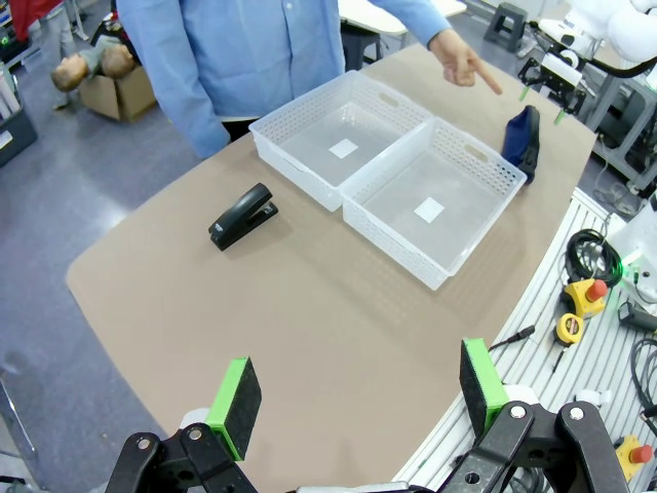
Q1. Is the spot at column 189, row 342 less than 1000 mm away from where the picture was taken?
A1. yes

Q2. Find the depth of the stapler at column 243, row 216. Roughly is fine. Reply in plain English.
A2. The camera is 562 mm from the stapler at column 243, row 216.

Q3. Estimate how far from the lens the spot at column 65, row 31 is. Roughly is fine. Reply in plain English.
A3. Looks like 1787 mm.

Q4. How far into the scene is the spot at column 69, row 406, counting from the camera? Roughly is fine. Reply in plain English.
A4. The spot at column 69, row 406 sits about 1196 mm away.

